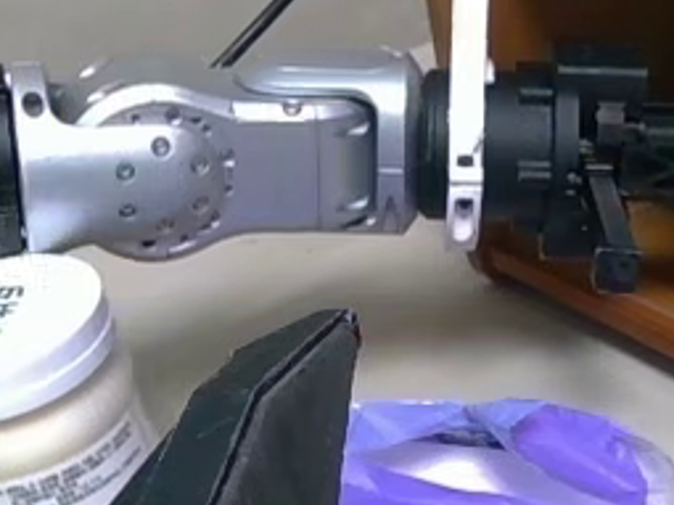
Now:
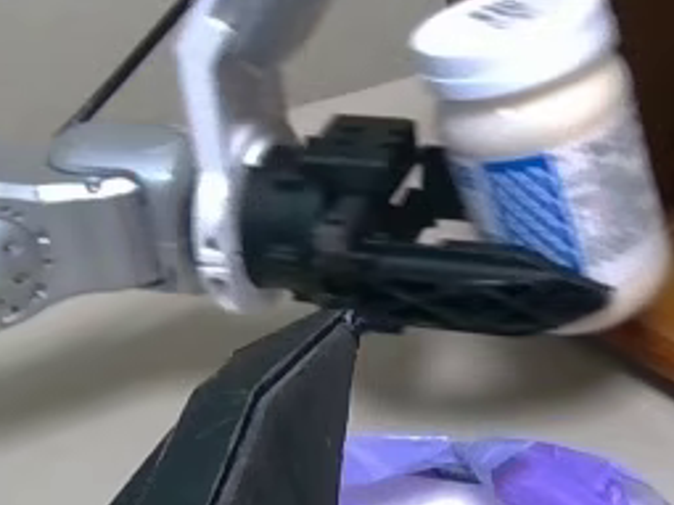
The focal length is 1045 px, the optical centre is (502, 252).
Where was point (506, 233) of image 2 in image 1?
moved
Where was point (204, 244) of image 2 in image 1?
moved
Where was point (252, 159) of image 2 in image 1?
moved
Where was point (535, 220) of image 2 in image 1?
moved
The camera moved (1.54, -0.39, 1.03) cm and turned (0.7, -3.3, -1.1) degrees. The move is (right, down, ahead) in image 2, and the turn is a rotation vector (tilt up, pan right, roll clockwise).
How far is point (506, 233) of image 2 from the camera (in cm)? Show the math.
Same point in image 1: it moved, so can't triangulate
Depth by eye ~ 29.6 cm
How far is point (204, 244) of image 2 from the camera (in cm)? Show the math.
Same point in image 1: it moved, so can't triangulate
Depth by eye ~ 30.5 cm
